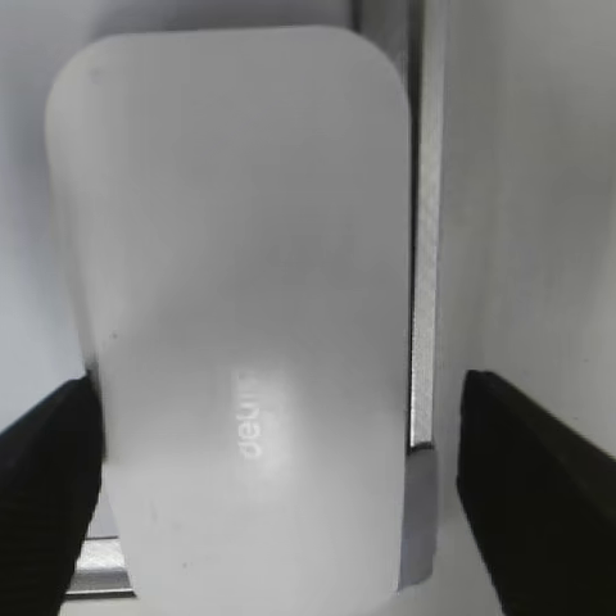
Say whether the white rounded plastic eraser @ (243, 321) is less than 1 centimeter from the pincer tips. no
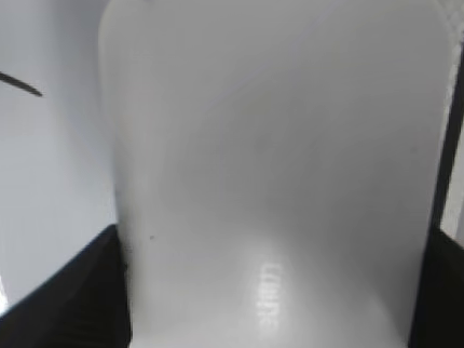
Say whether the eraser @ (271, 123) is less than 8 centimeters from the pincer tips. yes
